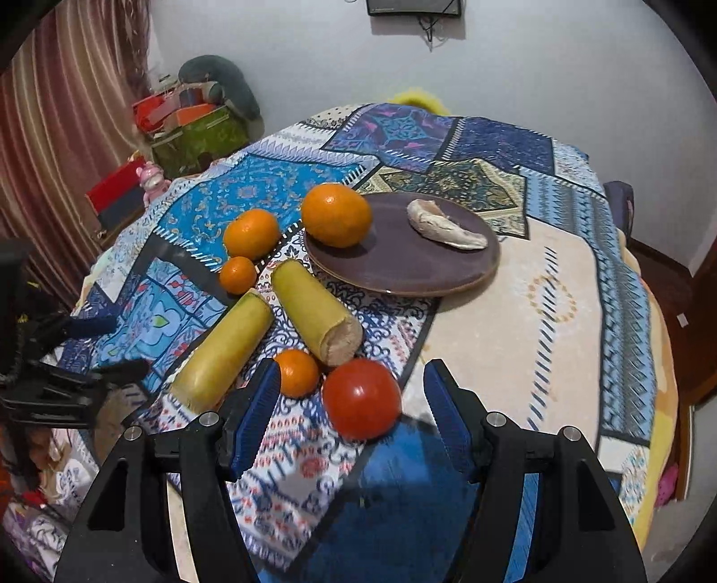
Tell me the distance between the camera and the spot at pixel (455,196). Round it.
The depth of the spot at pixel (455,196) is 34 centimetres.
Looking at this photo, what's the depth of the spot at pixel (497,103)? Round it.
The depth of the spot at pixel (497,103) is 87 centimetres.
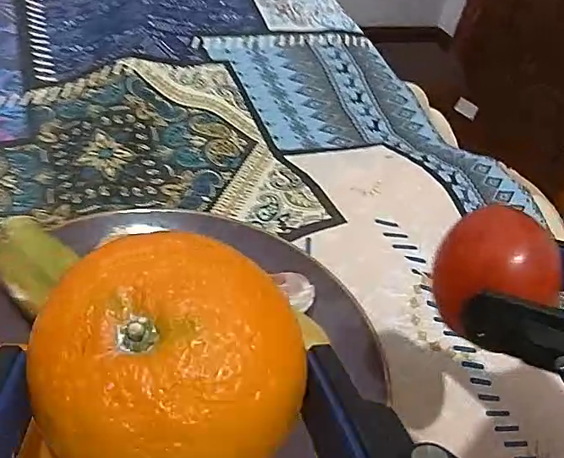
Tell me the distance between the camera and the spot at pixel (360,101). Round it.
The depth of the spot at pixel (360,101) is 43 centimetres.
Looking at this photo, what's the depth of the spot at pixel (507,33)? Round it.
The depth of the spot at pixel (507,33) is 186 centimetres.
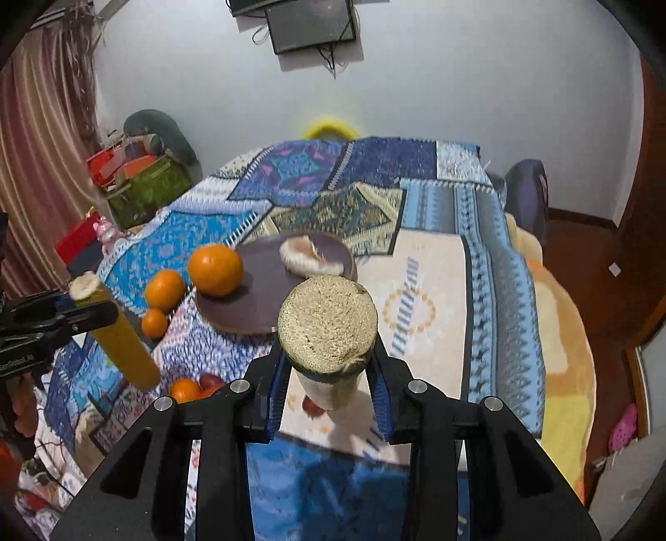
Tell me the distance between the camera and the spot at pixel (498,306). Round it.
The depth of the spot at pixel (498,306) is 22 centimetres.
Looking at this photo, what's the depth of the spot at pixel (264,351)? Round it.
The depth of the spot at pixel (264,351) is 24 centimetres.
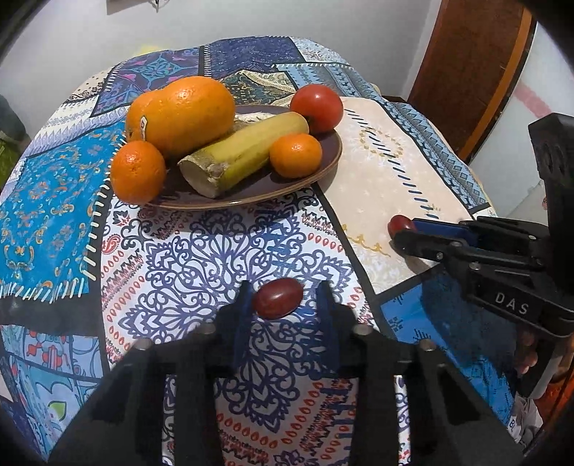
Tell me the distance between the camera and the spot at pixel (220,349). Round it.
The depth of the spot at pixel (220,349) is 7 centimetres.
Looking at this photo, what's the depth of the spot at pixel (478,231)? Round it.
The depth of the spot at pixel (478,231) is 12 centimetres.
